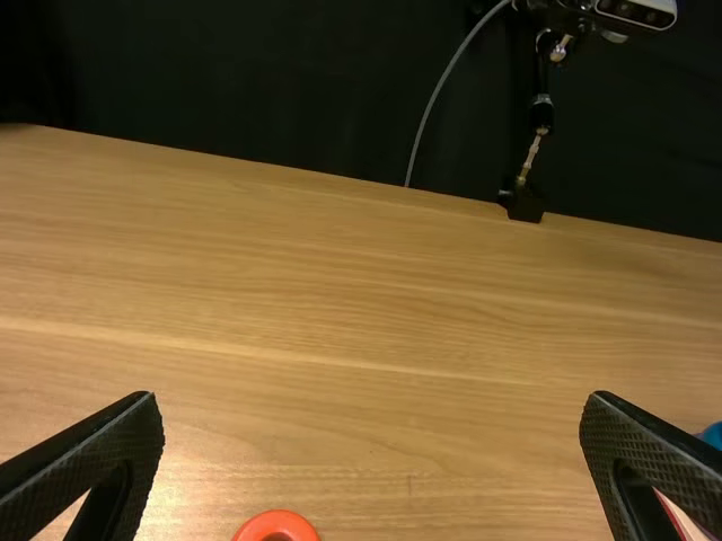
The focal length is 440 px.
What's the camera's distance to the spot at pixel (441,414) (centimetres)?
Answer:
The camera is 29.3 centimetres from the spot at pixel (441,414).
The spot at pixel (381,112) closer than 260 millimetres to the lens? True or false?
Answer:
false
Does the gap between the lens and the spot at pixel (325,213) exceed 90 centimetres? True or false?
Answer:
false
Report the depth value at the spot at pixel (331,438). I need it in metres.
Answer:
Roughly 0.261 metres from the viewpoint.
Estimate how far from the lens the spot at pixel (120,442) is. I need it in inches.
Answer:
Around 2.7 inches.
